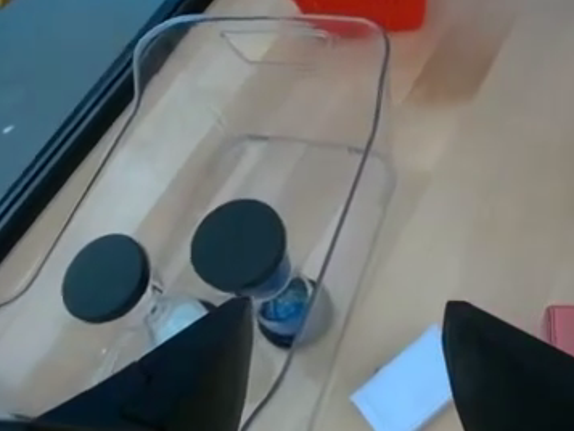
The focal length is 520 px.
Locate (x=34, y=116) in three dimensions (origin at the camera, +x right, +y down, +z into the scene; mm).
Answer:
(-960, -376, 2002)

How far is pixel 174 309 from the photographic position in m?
0.307

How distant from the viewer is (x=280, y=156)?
39.7 cm

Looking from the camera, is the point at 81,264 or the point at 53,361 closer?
the point at 81,264

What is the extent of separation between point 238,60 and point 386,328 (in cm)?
28.2

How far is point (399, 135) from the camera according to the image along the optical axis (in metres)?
0.374

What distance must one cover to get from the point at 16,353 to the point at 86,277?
17.1cm

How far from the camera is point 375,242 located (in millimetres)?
336

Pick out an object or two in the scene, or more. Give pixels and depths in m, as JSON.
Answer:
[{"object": "tray", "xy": [309, 177], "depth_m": 0.379}]

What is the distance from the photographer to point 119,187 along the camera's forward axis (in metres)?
0.432

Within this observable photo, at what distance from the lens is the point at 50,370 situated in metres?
0.360

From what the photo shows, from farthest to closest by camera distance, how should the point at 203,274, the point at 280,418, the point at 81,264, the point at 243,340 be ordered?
the point at 280,418 > the point at 81,264 > the point at 203,274 > the point at 243,340

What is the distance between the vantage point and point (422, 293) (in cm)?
30.9

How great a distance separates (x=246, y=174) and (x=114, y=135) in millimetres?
144

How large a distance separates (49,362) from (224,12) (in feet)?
1.154

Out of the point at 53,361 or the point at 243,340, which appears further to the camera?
the point at 53,361

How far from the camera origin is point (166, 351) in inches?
3.10

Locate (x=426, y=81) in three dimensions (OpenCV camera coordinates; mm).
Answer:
(105, -101, 392)
